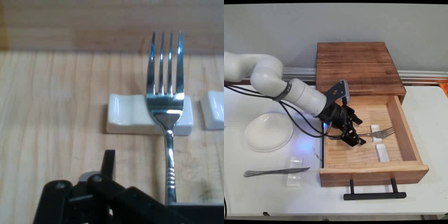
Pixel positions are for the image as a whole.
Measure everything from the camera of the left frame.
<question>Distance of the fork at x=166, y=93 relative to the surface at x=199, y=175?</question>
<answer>Close to 2.9 inches.</answer>
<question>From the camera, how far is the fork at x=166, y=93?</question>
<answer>Around 9.5 inches.</answer>
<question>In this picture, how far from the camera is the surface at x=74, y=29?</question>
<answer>The depth is 10.6 inches.</answer>
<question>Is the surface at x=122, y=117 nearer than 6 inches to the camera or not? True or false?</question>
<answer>False.</answer>
